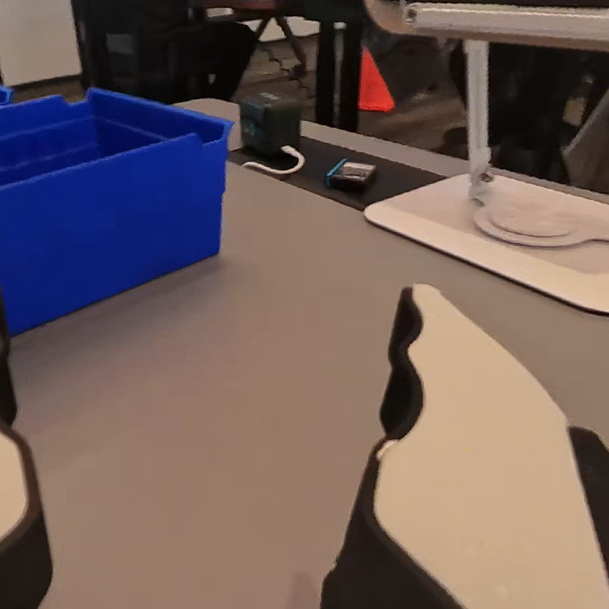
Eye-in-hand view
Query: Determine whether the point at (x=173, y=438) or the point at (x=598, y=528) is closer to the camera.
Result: point at (x=598, y=528)
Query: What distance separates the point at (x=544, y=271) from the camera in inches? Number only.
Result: 17.6
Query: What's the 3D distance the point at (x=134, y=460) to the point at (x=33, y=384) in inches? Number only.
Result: 3.6
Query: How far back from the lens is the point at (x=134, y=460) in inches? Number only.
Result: 10.8
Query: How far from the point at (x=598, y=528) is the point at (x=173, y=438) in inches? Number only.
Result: 9.4
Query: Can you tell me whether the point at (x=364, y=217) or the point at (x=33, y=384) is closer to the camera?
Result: point at (x=33, y=384)
